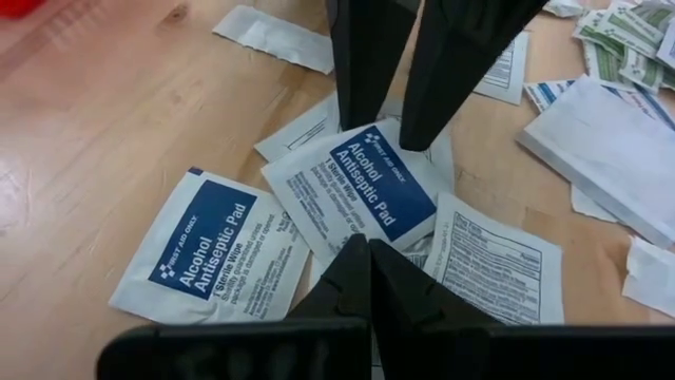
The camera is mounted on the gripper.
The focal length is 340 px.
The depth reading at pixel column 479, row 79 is 0.107 metres.
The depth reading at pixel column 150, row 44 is 0.149 metres.
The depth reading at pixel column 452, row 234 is 0.117 metres.
